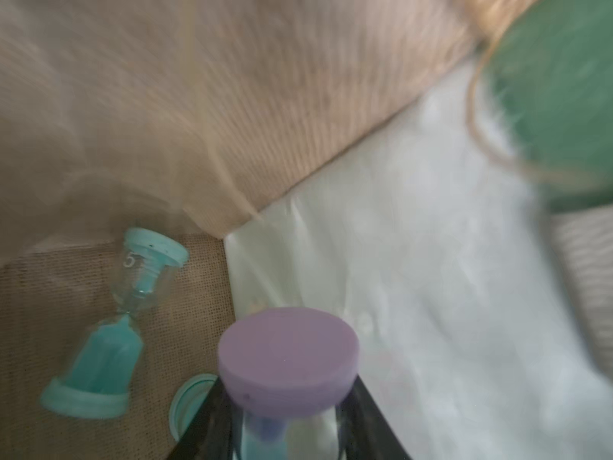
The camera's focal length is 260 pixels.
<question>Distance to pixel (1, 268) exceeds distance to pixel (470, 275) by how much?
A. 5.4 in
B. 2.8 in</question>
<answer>B.</answer>
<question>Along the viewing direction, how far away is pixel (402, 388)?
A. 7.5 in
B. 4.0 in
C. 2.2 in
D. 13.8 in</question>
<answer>B.</answer>
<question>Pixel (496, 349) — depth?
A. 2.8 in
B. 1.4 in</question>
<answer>A.</answer>
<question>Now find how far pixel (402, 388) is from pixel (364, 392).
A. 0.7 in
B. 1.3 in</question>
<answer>B.</answer>
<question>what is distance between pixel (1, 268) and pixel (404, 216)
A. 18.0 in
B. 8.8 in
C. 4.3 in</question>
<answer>B.</answer>
